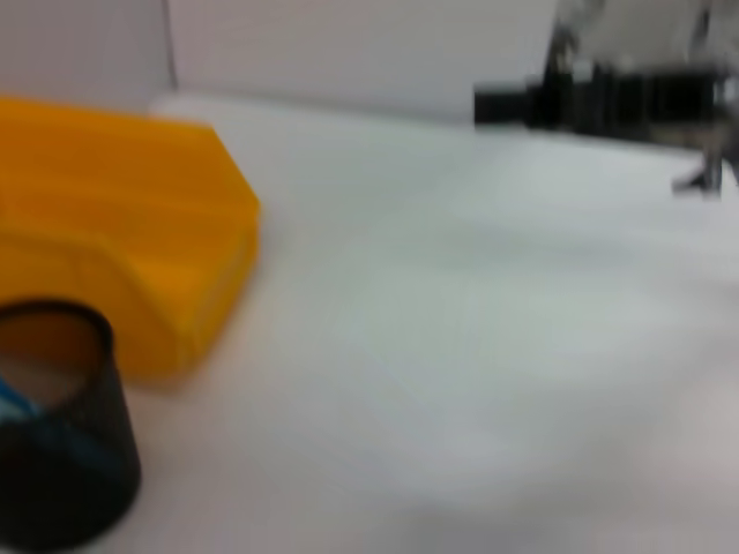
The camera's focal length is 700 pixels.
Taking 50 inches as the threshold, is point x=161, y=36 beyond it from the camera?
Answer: no
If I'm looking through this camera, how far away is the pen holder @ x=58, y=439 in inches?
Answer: approx. 11.9 inches
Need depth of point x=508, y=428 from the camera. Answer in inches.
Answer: approx. 16.5 inches
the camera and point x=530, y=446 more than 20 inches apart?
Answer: no
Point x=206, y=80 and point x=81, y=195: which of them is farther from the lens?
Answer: point x=206, y=80
